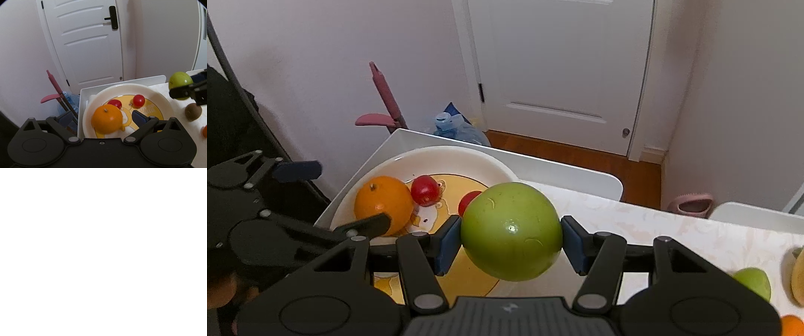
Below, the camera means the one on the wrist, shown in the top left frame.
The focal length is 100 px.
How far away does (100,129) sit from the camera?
167 mm

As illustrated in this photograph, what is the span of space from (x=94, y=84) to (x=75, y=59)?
44.2cm

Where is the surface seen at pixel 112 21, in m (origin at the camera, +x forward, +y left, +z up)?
(0.809, -0.099, 0.702)

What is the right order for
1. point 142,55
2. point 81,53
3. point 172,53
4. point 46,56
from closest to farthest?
1. point 172,53
2. point 46,56
3. point 142,55
4. point 81,53

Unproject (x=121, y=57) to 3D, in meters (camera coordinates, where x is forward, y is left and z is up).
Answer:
(1.112, -0.232, 0.393)

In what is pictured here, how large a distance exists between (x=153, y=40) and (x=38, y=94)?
105.2cm

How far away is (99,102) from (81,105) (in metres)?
0.044

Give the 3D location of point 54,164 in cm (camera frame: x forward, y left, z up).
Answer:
(3.5, 2.6, -4.0)

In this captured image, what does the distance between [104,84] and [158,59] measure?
0.829m

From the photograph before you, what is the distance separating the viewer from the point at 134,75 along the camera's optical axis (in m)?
1.323

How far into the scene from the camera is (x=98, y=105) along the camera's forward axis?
0.234 meters

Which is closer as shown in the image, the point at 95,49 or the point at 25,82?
the point at 25,82

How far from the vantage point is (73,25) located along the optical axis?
2.633 feet

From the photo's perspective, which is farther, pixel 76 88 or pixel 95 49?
pixel 76 88

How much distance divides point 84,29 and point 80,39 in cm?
12.7

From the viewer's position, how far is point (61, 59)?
103.0 cm

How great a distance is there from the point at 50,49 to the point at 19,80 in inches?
23.72

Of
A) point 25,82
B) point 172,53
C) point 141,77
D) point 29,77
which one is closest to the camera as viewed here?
point 172,53

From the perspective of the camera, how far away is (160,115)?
0.635 feet

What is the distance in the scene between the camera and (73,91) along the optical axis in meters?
1.376

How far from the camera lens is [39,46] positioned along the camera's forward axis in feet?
2.337

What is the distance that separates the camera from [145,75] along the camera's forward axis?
102.6 centimetres

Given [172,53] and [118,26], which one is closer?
[172,53]
